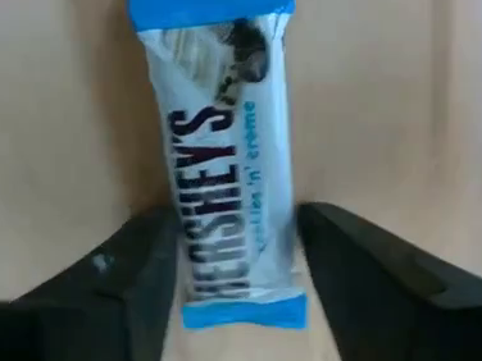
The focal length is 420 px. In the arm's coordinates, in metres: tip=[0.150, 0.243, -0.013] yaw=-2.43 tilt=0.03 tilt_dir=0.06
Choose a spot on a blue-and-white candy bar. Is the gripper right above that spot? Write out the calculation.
Blue-and-white candy bar: pixel (224, 137)
Going straight down, the gripper lands at: (251, 217)
Error right in the picture: about -0.008 m
Error up in the picture: about 0.028 m
Picture right, in the arm's axes = (cos(yaw), sin(yaw)) = (cos(-2.43), sin(-2.43)) = (-0.757, -0.653)
Picture up, in the arm's axes = (-sin(yaw), cos(yaw)) = (0.653, -0.757)
Move = error right * picture right + error up * picture up = -0.008 * (-0.757, -0.653) + 0.028 * (0.653, -0.757) = (0.024, -0.016) m
Target = tip + move = (0.150, 0.243) + (0.024, -0.016) = (0.174, 0.227) m
Distance to move = sqrt(0.024^2 + (-0.016)^2) = 0.029 m
Lined up (within 0.02 m)? 0.029 >= 0.02, so no
